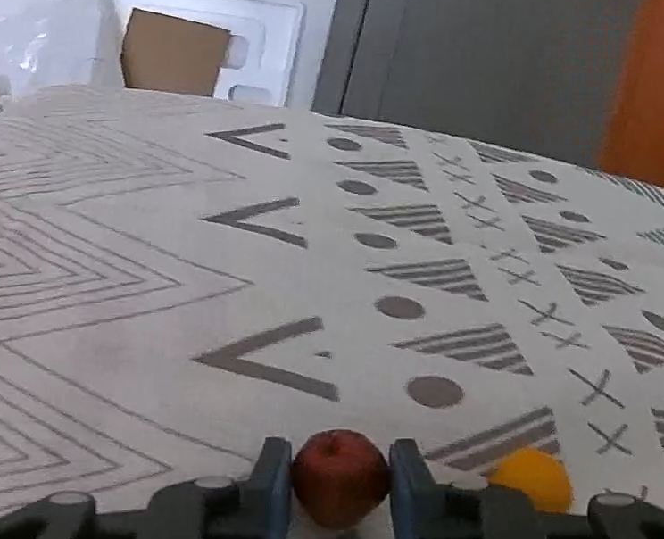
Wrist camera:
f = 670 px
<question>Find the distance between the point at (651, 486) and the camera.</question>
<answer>About 19.4 centimetres.</answer>
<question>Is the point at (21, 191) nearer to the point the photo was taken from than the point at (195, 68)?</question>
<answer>Yes.</answer>
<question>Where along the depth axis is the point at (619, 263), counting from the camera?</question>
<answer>About 31.5 centimetres.</answer>
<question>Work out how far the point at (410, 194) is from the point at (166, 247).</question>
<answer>About 13.1 centimetres.</answer>
